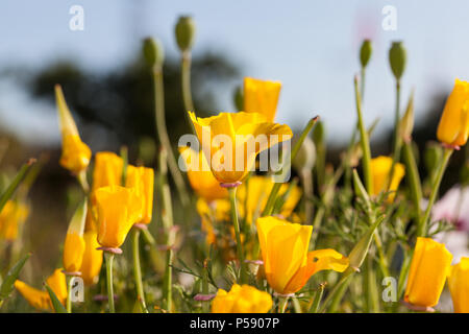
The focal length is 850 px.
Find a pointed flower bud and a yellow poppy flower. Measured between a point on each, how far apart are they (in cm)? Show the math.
Pointed flower bud: at (71, 138), depth ≈ 49.2 cm
Yellow poppy flower: at (236, 142), depth ≈ 40.7 cm
Gap in the image plane ≈ 9.5 cm
Depth gap = 49.2 - 40.7 = 8.5 cm
Total distance = sqrt(gap in the image plane^2 + depth gap^2) = sqrt(9.5^2 + 8.5^2) = 12.7 cm
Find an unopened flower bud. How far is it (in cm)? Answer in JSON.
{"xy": [408, 121], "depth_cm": 52.2}
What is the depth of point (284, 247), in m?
0.40
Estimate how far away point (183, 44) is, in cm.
57.8
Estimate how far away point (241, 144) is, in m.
0.41
